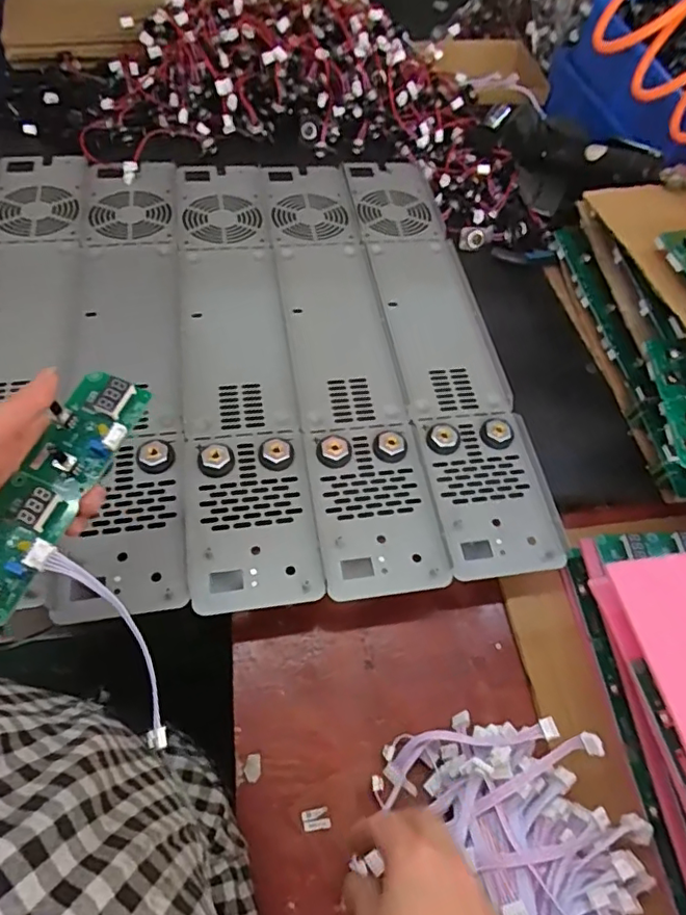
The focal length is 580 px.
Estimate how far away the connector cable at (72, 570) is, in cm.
32.1
